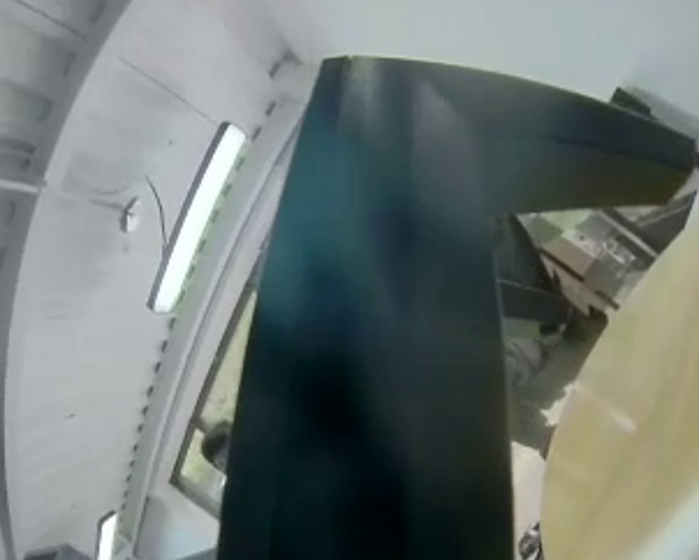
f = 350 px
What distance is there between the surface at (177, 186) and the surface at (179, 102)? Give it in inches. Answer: 20.8 in
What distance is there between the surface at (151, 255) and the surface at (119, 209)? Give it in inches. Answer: 18.5 in
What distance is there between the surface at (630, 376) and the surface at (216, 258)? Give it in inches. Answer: 109.0 in
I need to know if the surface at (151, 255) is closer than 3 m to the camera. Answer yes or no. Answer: yes
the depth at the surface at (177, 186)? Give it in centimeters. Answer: 223.7 cm
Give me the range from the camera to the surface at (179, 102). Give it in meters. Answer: 1.931 m
